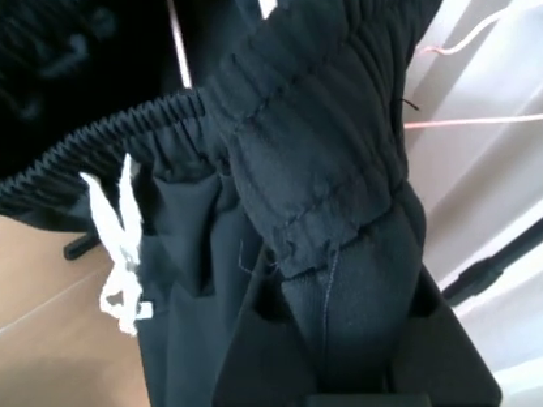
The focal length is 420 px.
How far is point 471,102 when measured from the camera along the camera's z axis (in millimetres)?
624

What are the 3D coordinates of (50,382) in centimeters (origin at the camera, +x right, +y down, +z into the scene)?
(-54.2, 44.3, 105.0)

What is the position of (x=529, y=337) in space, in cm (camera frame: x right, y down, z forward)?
(51.1, 26.5, 78.6)

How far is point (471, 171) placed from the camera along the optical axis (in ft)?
2.282

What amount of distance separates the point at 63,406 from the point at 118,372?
13.9cm

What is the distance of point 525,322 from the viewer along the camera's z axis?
778 mm

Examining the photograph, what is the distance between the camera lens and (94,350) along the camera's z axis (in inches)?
44.09

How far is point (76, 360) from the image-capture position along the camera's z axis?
43.06 inches

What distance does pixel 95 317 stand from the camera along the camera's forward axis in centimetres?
116.5

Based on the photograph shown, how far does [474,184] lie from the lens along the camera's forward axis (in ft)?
2.307

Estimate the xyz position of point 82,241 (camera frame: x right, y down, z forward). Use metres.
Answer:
(-0.549, 0.113, 1.254)

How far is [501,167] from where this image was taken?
646 millimetres

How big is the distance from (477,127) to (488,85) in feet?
0.244

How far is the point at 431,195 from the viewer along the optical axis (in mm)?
781

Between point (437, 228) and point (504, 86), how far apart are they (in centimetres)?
32.2

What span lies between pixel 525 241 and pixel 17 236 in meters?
1.297

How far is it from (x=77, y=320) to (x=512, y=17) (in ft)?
3.895
